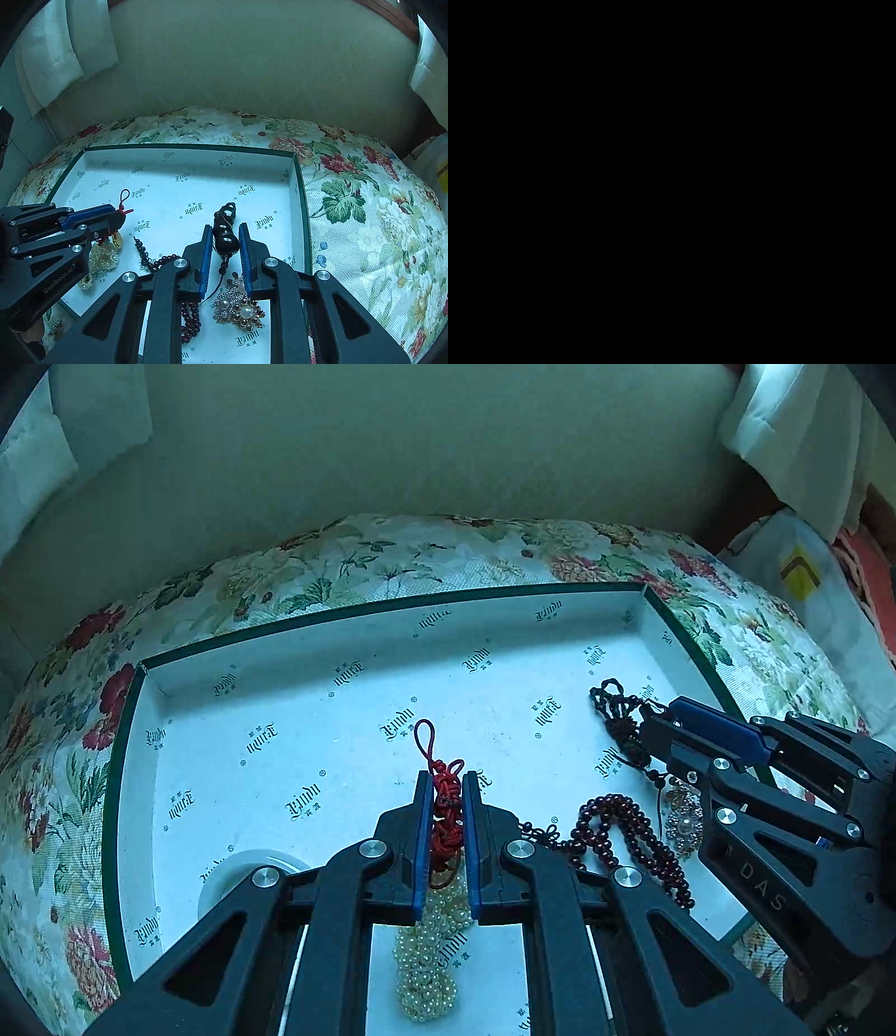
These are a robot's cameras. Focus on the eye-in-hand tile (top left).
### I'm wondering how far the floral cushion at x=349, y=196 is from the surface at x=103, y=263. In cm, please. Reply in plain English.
Taking depth into account, the surface at x=103, y=263 and the floral cushion at x=349, y=196 are 29.0 cm apart.

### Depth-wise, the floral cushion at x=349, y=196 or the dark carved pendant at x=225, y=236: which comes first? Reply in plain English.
Between the floral cushion at x=349, y=196 and the dark carved pendant at x=225, y=236, the one that comes first in depth is the dark carved pendant.

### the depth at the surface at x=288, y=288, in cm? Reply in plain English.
The surface at x=288, y=288 sits 5.8 cm from the camera.

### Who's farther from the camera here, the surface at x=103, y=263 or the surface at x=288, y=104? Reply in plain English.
Of the two, the surface at x=103, y=263 and the surface at x=288, y=104, the farther is the surface at x=288, y=104.

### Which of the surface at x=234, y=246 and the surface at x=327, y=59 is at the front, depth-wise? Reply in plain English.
Of the surface at x=234, y=246 and the surface at x=327, y=59, the camera is closer to the surface at x=234, y=246.

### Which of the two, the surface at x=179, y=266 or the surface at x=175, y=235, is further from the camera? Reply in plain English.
Ranking the surface at x=179, y=266 and the surface at x=175, y=235 by depth, the farther comes out as the surface at x=175, y=235.

